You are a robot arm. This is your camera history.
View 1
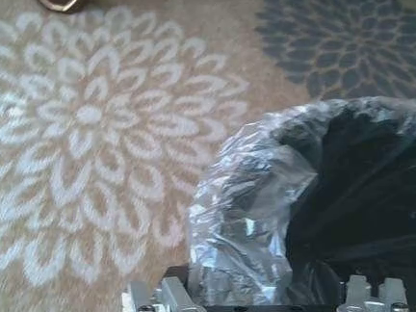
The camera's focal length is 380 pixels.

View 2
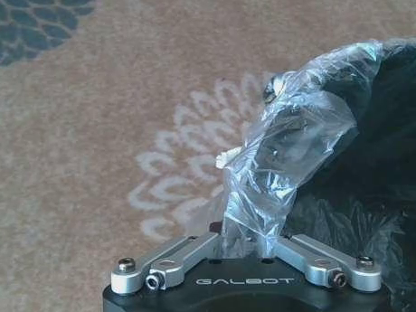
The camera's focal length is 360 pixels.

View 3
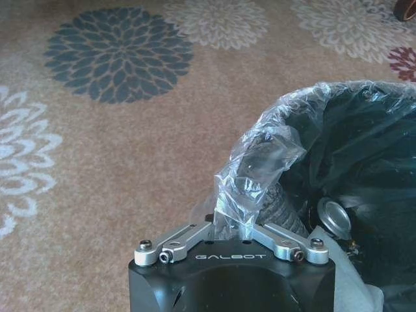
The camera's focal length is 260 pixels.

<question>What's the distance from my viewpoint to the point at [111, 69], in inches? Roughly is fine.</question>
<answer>About 25 inches.</answer>
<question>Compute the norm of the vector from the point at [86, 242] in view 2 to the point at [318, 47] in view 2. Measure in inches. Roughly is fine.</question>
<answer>About 20 inches.</answer>
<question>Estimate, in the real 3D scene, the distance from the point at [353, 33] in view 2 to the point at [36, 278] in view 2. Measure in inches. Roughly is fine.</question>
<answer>About 26 inches.</answer>
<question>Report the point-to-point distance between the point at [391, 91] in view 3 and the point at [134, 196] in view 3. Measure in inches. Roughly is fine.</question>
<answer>About 17 inches.</answer>
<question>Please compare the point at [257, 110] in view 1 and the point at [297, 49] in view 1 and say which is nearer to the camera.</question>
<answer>The point at [257, 110] in view 1.</answer>
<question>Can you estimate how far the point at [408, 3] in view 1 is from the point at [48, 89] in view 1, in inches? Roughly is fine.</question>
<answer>About 28 inches.</answer>
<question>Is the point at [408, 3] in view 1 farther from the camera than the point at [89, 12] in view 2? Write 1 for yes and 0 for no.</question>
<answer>1</answer>
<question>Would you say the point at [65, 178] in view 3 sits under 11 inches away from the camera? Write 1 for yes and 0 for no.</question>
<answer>0</answer>
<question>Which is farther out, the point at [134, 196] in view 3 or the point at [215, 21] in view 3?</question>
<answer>The point at [215, 21] in view 3.</answer>
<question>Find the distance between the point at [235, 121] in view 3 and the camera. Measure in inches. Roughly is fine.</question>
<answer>About 25 inches.</answer>
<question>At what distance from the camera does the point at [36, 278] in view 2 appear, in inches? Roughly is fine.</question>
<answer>About 18 inches.</answer>
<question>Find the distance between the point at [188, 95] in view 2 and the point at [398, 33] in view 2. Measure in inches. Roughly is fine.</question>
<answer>About 17 inches.</answer>
